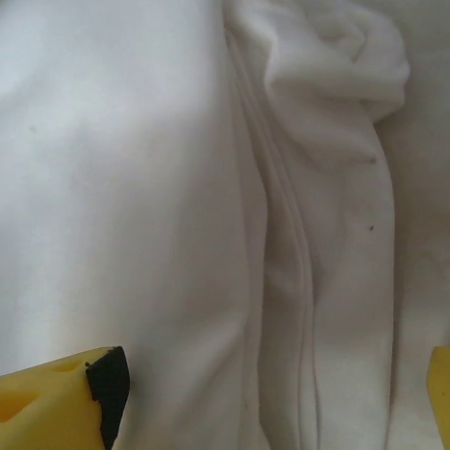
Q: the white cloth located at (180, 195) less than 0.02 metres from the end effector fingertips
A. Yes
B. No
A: B
